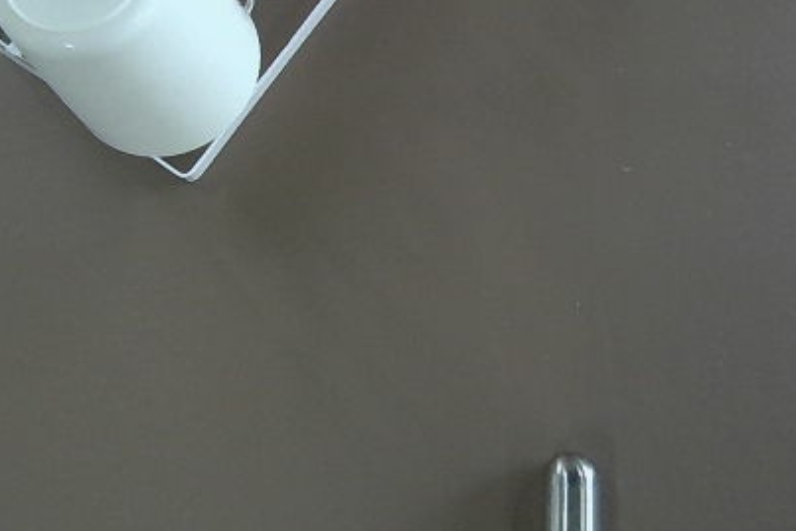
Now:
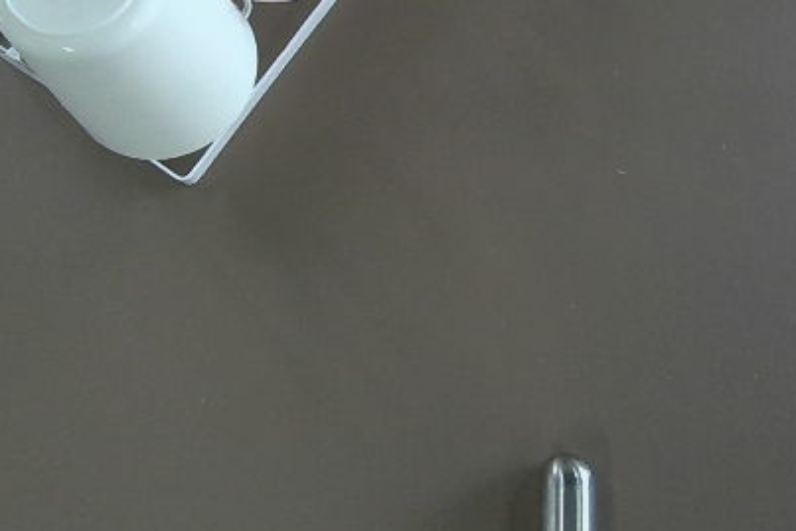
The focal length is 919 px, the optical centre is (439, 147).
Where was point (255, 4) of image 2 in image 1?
[258, 0]
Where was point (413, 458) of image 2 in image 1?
[416, 457]
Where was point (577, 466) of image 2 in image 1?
[581, 465]
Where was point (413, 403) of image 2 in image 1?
[416, 402]
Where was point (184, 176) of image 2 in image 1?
[186, 173]
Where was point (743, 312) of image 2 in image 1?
[748, 311]
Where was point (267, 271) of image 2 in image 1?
[269, 268]
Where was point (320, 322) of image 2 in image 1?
[323, 320]
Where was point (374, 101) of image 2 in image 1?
[377, 98]
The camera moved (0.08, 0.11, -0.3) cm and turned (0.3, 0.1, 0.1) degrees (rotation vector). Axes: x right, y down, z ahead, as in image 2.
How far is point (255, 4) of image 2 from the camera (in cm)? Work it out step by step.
In image 1: (258, 0)
Lens distortion: small
Corrected for the turn = (258, 0) rotated by (-0.3, -0.1, -0.1) degrees = (256, 5)
Shift in x = 256 − 255 = 1 px, too small to triangulate
Estimated depth ≈ 44.9 cm
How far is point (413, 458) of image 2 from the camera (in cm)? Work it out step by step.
In image 1: (416, 457)
Lens distortion: small
Corrected for the turn = (416, 457) rotated by (-0.3, -0.1, -0.1) degrees = (415, 462)
Shift in y = 462 − 458 = 4 px, too small to triangulate
Estimated depth ≈ 41.4 cm
